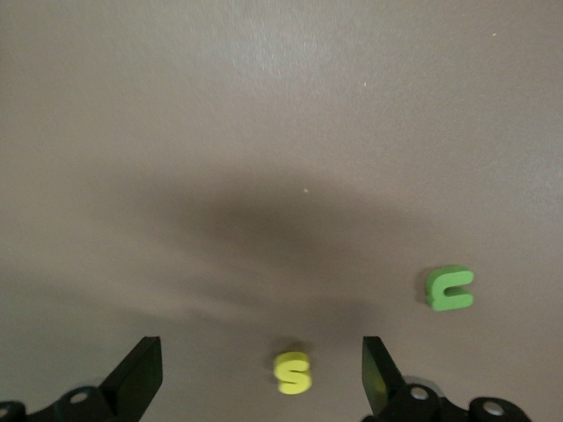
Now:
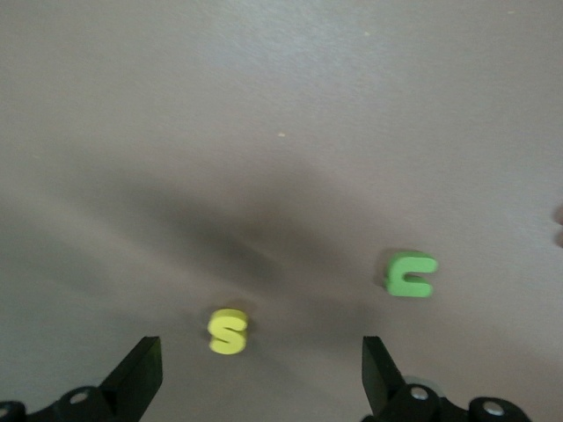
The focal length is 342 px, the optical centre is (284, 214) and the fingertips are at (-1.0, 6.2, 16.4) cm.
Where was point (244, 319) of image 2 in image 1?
[306, 360]
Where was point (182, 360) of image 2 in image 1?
[257, 406]
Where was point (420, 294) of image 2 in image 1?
[462, 305]
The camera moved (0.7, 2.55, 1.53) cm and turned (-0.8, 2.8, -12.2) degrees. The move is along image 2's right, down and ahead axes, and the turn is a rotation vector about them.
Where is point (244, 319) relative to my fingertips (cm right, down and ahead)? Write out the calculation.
Same point in image 1: (306, 360)
Lens distortion: small
Without the rotation = (306, 360) rotated by (0.8, -2.8, 12.2) degrees = (259, 354)
Disparity in y = 354 − 319 = 35 px
Pixels from centre = 354 − 214 = 140 px
Depth = (focal length × move down − pixels from centre × move ahead) ÷ disparity = (342 × 2.55 − 140 × 1.53) ÷ 35 = (872.1 − 214.2) ÷ 35 = 657.9 ÷ 35 = 18.8 cm
Right of the camera = (x − centre x) × depth ÷ focal length = (244 − 284) × 18.8 ÷ 342 = -2.2 cm
Down from the camera = (y − centre y) × depth ÷ focal length = (319 − 214) × 18.8 ÷ 342 = 5.8 cm
Offset = (right, down, depth) − fingertips = (-2.2, 5.8, 18.8) − (-1.0, 6.2, 16.4) = (-1.2, -0.4, 2.4) cm
Would the fingertips close on that exact spot? no
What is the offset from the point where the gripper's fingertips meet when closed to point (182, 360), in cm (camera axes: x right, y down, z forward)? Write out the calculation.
Same point in image 1: (257, 406)
Lens distortion: small, but the point shifts too little to triangulate reliably
Estimated depth ≈ 20.0 cm
Right of the camera = (x − centre x) × depth ÷ focal length = (182 − 284) × 20.0 ÷ 342 = -6.0 cm
Down from the camera = (y − centre y) × depth ÷ focal length = (360 − 214) × 20.0 ÷ 342 = 8.5 cm
Offset = (right, down, depth) − fingertips = (-6.0, 8.5, 20.0) − (-1.0, 6.2, 16.4) = (-5.0, 2.3, 3.6) cm
Would the fingertips close on that exact spot? no
